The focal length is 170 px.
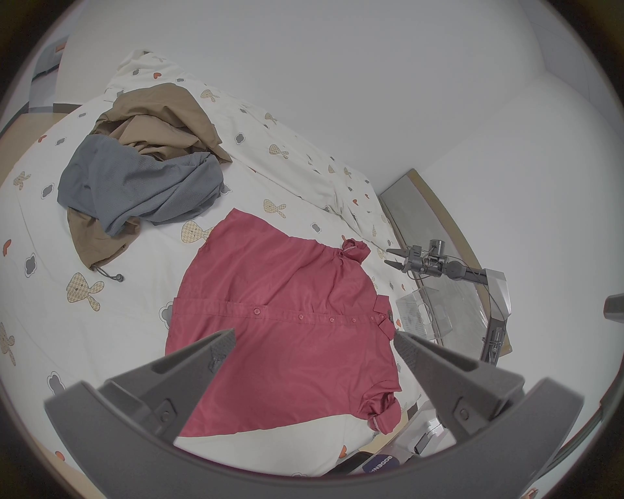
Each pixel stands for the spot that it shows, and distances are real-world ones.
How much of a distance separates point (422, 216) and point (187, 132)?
4.542 feet

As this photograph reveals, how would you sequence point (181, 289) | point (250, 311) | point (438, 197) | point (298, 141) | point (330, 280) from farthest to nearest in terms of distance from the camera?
point (438, 197) > point (298, 141) > point (330, 280) > point (250, 311) > point (181, 289)

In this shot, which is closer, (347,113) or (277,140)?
(277,140)

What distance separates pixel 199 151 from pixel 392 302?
34.47 inches

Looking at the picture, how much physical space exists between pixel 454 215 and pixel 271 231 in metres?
1.313

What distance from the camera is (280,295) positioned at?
37.2 centimetres

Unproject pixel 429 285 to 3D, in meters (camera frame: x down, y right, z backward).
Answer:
(0.231, 0.764, -0.948)

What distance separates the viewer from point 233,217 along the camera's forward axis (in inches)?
15.30

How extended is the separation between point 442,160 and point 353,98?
97.9 centimetres

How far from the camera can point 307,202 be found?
0.662 metres

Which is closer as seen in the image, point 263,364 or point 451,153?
point 263,364

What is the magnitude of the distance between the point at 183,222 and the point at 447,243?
51.80 inches

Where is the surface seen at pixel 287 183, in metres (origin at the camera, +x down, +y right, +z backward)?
(-0.258, -0.094, -0.620)

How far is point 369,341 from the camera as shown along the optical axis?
44.7cm

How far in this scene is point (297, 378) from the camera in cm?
29.0

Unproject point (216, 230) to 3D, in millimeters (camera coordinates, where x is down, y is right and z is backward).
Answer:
(-43, -210, -338)

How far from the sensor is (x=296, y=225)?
547 mm

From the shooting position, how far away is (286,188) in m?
0.622

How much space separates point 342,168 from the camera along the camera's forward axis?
41.10 inches

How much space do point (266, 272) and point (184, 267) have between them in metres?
0.173

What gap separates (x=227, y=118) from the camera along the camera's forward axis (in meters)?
0.524

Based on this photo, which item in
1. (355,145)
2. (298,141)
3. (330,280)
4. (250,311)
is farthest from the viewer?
(355,145)

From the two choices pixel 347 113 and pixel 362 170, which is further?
pixel 362 170
